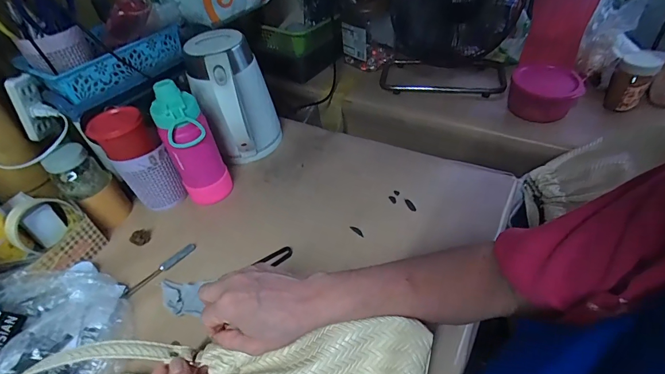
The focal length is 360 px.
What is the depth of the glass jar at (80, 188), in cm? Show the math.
Edges: (52, 151), (123, 221)
True size: about 16.2 cm
Size in the image = sqrt((123 - 52)^2 + (221 - 151)^2) = 100 px
Distance = focal length * true size / size in the image = 360 * 16.2 / 100 = 58.3 cm
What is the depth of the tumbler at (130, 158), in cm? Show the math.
Edges: (102, 111), (179, 202)
True size: about 19.5 cm
Size in the image = sqrt((179 - 102)^2 + (202 - 111)^2) = 119 px
Distance = focal length * true size / size in the image = 360 * 19.5 / 119 = 59.0 cm
